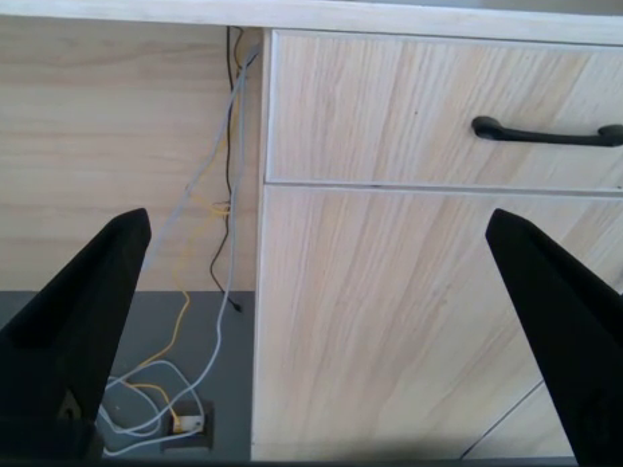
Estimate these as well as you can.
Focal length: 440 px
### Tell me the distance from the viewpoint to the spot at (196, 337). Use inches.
Roughly 44.6 in

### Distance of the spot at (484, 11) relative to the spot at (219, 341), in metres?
Roughly 0.995 m

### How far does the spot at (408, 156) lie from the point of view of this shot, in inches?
Roughly 14.1 in

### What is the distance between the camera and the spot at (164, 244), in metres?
Roughly 1.094 m

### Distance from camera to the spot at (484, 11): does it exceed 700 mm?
No

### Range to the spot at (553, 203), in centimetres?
Roughly 40.4 cm

